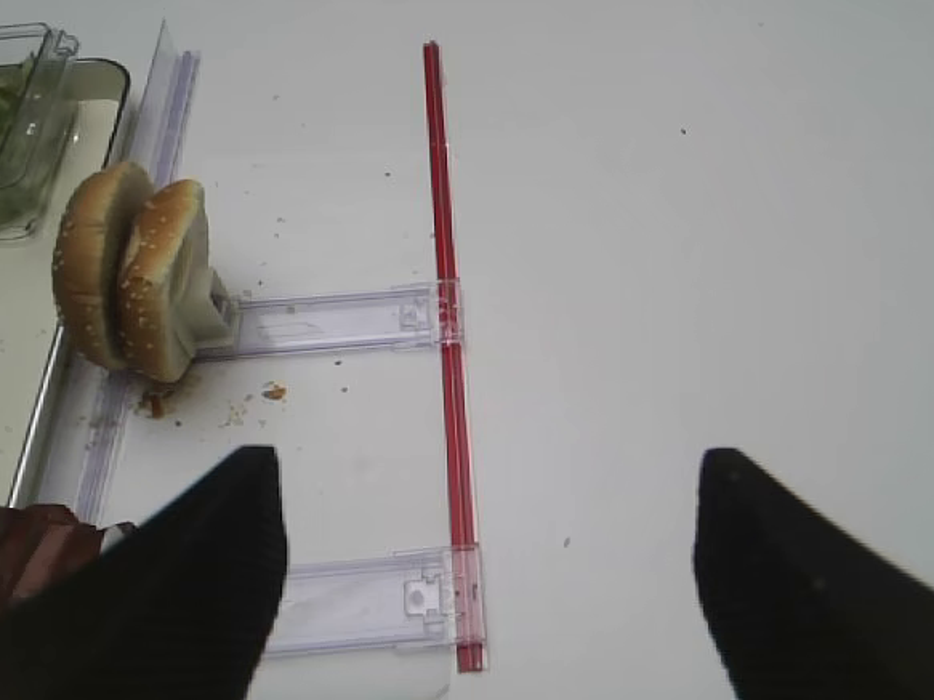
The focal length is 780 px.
The lateral offset of the sesame-seeded buns at (132, 271) from the gripper fingertips is 12.7 centimeters left.
Counting only the direction the gripper points, the sesame-seeded buns at (132, 271) is ahead of the jaw tips by 16.6 centimeters.
